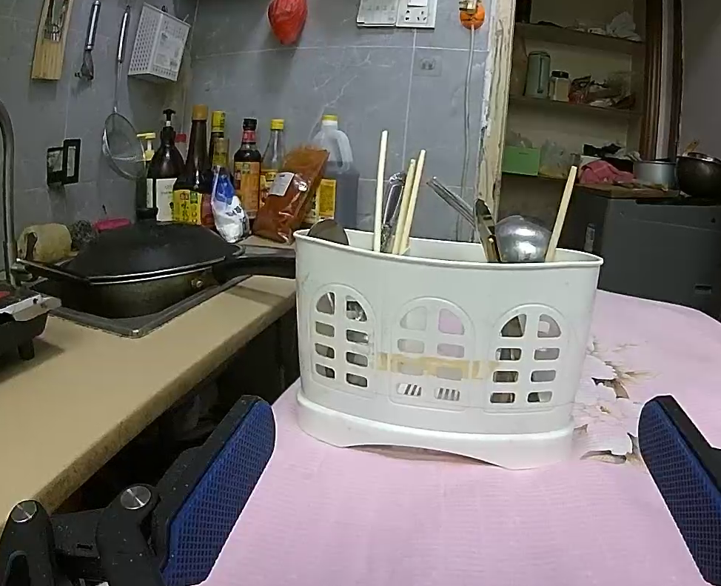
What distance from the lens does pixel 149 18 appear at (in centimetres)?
77.7

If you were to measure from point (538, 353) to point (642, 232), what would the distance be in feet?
3.887

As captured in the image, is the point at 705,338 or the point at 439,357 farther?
the point at 705,338

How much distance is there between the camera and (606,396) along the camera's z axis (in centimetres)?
32.4

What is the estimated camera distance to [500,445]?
0.250 meters

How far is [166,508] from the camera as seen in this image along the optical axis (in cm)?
7.3

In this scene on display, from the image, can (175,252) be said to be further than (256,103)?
No

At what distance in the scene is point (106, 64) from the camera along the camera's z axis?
74.9 centimetres

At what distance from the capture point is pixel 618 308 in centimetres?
52.8

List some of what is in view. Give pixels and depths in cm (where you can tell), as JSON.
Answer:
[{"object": "pink cloth", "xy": [449, 552], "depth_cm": 18.7}, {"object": "white plastic utensil holder", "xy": [445, 348], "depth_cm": 24.3}, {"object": "black wok", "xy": [152, 263], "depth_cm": 55.1}, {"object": "beige counter", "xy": [41, 404]}, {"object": "metal ladle", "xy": [520, 238], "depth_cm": 28.1}]

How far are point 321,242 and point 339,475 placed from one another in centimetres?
13.4

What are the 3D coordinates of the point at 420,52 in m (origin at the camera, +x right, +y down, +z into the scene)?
(0.109, -0.510, 0.864)

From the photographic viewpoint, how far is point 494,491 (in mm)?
228

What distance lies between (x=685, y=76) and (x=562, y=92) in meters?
0.625

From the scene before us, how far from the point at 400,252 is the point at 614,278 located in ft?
3.801

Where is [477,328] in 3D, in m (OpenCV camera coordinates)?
(0.062, 0.019, 0.236)

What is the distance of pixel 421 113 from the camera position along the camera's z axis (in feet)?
2.960

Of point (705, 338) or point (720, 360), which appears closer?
point (720, 360)
